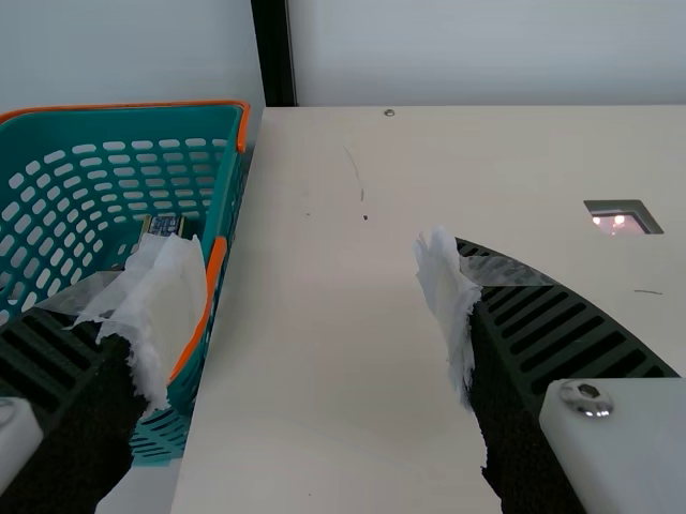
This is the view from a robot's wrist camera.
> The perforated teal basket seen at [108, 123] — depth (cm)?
About 49.6 cm
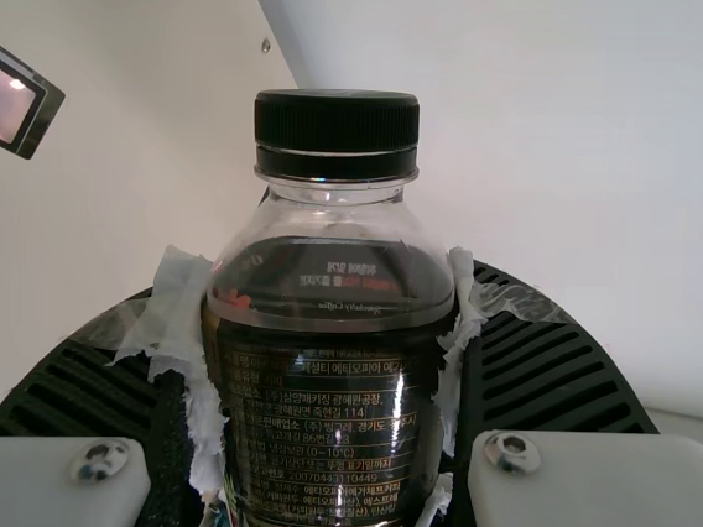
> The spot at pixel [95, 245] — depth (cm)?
About 40.5 cm
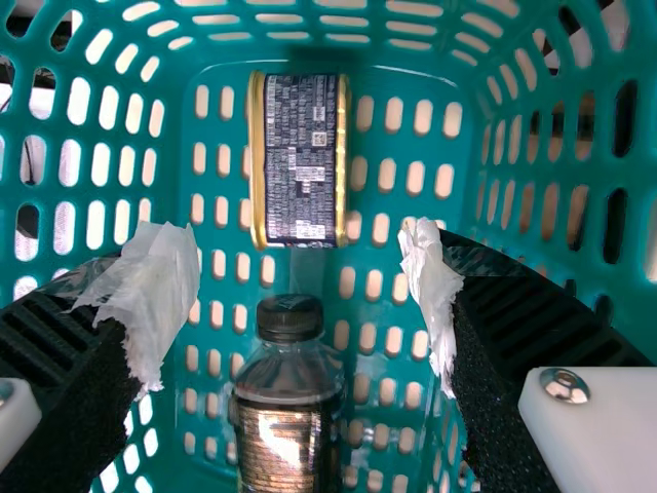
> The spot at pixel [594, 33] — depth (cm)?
About 12.5 cm
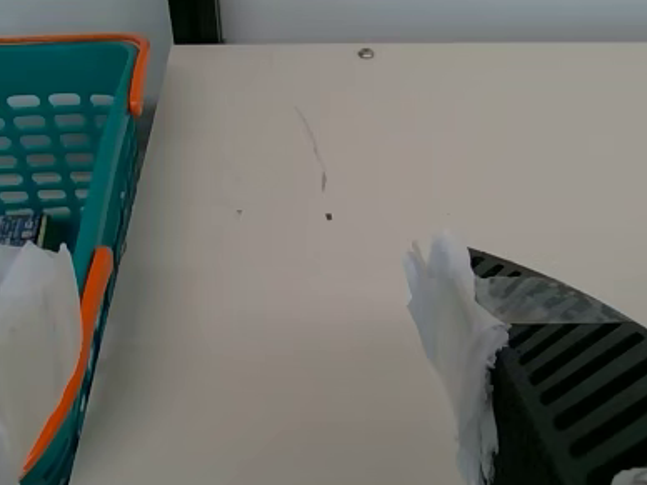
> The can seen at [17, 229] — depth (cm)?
About 52.7 cm
